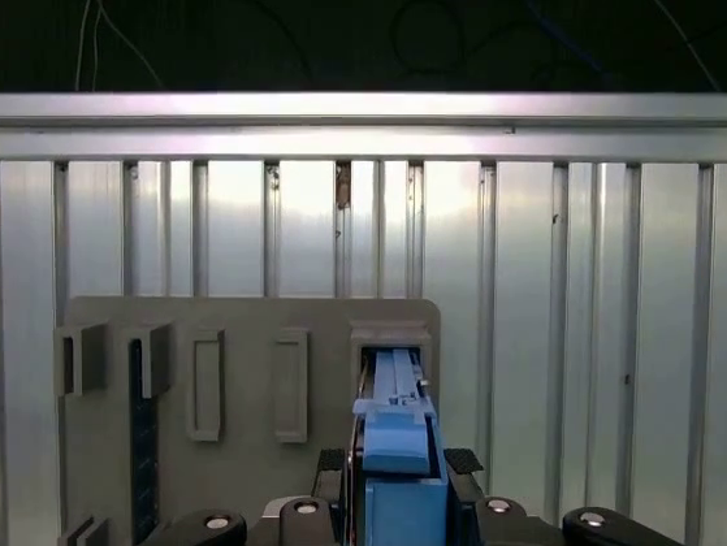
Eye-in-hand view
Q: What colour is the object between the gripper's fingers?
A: Blue
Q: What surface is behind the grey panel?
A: Ridged silvery metal
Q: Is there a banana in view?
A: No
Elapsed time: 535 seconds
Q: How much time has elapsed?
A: 535 seconds
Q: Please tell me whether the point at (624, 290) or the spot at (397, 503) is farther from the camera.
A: point at (624, 290)
